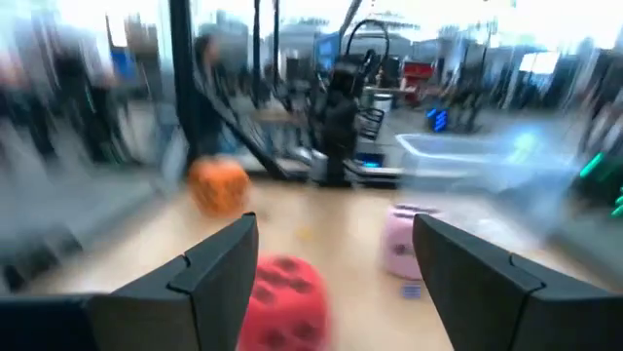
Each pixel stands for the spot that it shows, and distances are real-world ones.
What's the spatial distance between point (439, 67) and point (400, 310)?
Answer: 4.43m
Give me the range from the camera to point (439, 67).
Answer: 4.18m
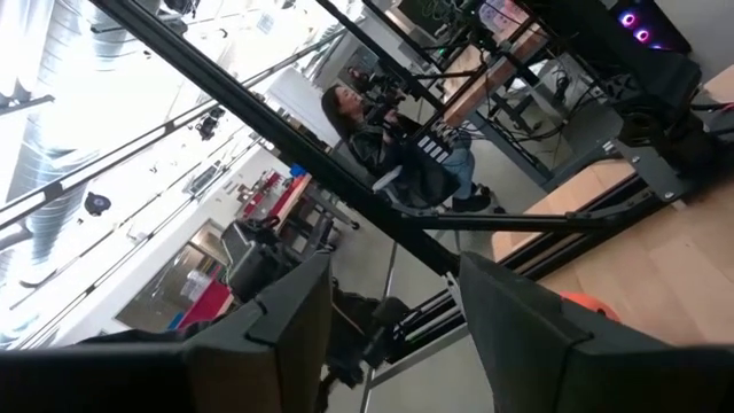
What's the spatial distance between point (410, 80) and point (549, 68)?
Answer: 1.43m
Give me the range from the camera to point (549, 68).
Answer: 2.70m
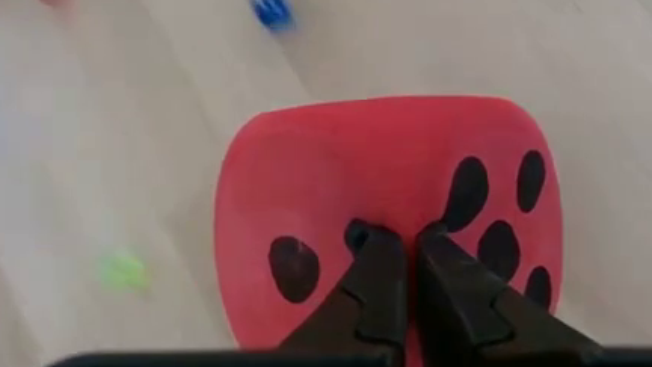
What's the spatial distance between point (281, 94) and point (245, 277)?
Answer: 0.11m
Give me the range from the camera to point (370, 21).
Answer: 0.22m
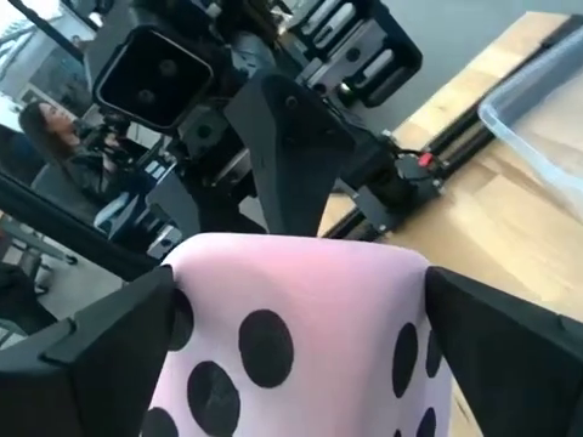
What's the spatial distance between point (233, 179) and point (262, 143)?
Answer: 0.05m
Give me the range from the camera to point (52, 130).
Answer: 1.97m
